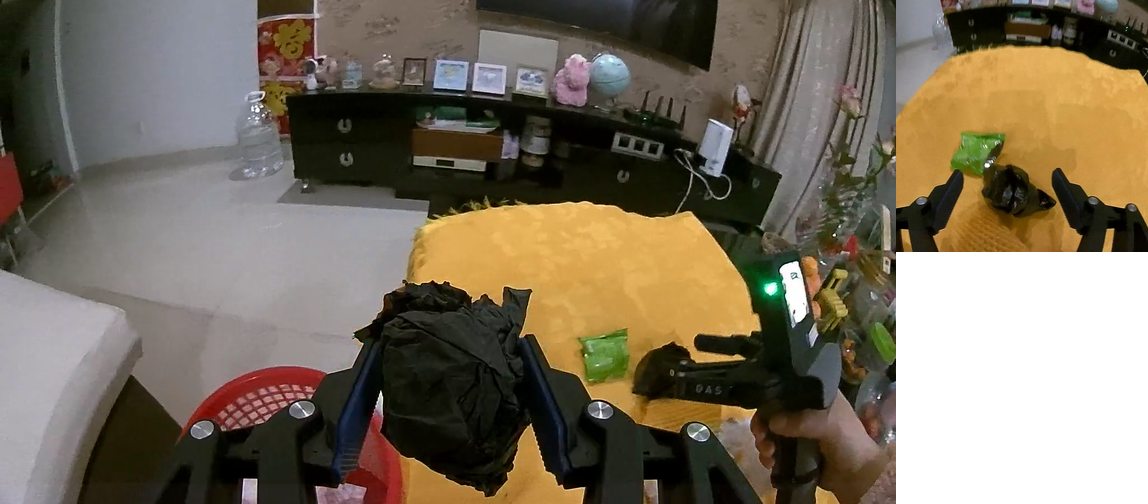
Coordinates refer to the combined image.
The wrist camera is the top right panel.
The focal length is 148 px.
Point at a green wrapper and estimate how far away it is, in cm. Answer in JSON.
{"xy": [976, 153], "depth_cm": 16.8}
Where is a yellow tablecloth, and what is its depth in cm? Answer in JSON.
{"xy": [1057, 108], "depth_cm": 22.5}
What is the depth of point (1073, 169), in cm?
16.8
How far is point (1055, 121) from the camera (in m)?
0.212
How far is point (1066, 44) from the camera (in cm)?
103.2
